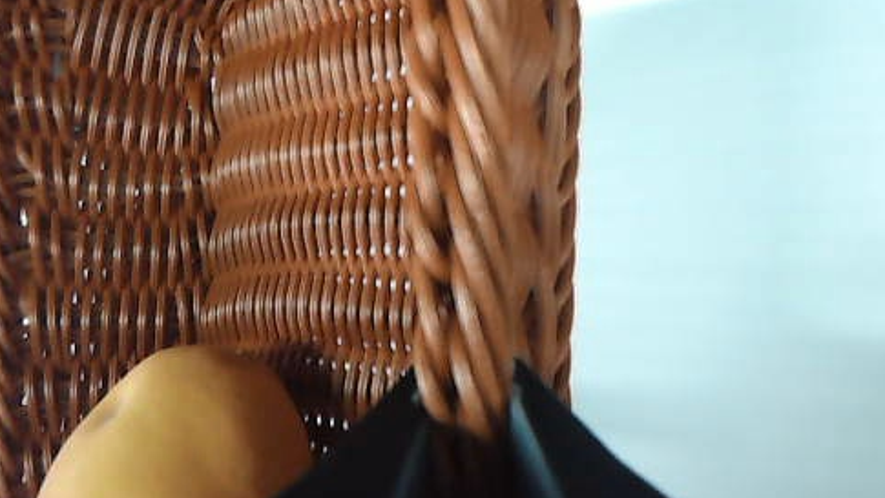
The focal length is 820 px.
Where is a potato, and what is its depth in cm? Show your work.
Location: (172, 447)
Endpoints: (63, 448), (307, 438)
Size in pixels = sqrt((307 - 63)**2 + (448 - 438)**2) = 244 px
Physical size ~ 5.4 cm
Distance = focal length * physical size / size in pixels = 820 * 5.4 / 244 = 18.1 cm
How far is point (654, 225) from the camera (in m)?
0.328
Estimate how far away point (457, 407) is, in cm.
11.4
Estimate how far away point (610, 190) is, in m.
0.346
